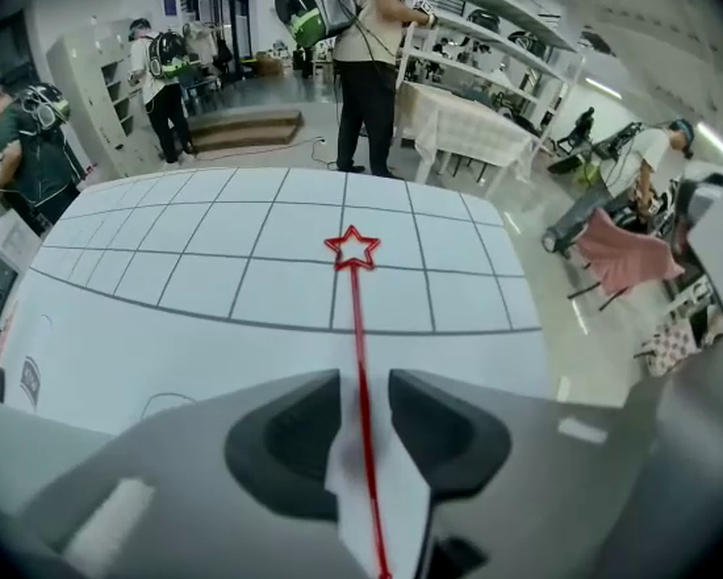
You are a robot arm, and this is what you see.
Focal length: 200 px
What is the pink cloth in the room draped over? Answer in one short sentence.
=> The pink cloth is draped over a chair.
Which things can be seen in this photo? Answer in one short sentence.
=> There is a red star-tipped stick, a white table with a grid, dark gripper fingers, several people with backpacks, white shelves and a pink cloth.
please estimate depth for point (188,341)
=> Somewhere near 11.2 cm.
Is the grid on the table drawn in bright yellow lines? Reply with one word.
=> No
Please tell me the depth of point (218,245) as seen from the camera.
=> Somewhere near 14.8 cm.
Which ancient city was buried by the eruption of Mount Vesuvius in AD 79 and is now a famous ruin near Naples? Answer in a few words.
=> Pompeii
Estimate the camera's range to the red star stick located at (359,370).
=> Estimated at 11.6 cm.
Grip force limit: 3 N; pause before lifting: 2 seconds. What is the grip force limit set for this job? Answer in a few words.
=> 3 N
